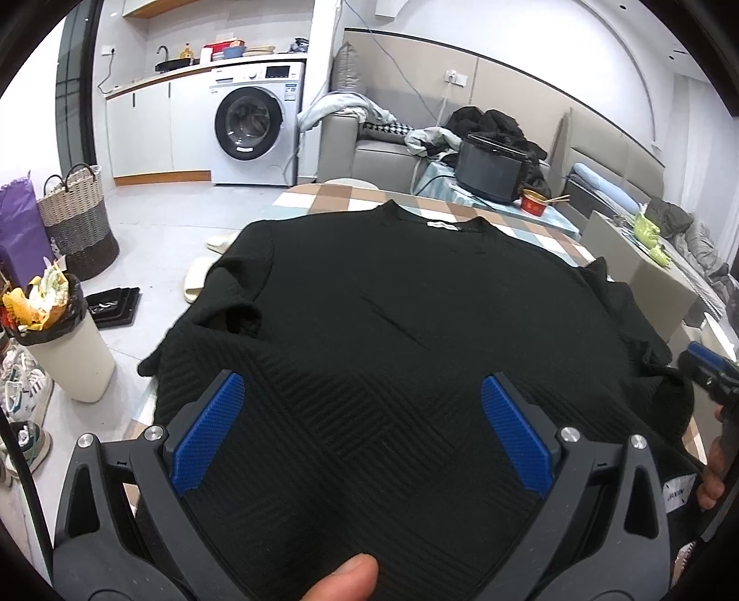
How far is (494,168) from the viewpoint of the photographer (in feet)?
3.298

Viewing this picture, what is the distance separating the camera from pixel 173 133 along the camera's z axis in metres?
1.775

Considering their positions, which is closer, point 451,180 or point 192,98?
point 451,180

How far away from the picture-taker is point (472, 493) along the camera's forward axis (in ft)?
0.606

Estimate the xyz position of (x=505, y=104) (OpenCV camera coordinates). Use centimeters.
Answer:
(138.8, -180.1, 202.6)

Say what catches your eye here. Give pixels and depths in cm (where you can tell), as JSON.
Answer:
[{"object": "black cooker", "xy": [494, 167], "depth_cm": 100.3}, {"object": "red bowl", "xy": [536, 201], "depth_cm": 106.5}, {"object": "woven basket", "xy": [79, 217]}, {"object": "full white bin", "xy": [62, 341]}, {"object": "checked tablecloth", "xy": [324, 199], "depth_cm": 60.1}]

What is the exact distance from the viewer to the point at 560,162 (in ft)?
7.597

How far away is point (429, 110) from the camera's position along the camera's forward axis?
211.2 centimetres

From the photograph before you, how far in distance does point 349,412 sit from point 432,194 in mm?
1306

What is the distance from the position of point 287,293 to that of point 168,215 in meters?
1.828

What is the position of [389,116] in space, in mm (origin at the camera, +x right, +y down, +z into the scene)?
(201, -1211, 1680)

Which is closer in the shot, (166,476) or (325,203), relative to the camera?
(166,476)

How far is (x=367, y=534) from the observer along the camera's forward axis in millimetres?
155

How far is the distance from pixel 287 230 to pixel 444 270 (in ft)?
0.862

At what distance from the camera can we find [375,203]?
24.27 inches

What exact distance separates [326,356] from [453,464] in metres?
0.163

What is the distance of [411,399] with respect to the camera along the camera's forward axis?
252 mm

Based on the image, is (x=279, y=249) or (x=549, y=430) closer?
(x=549, y=430)
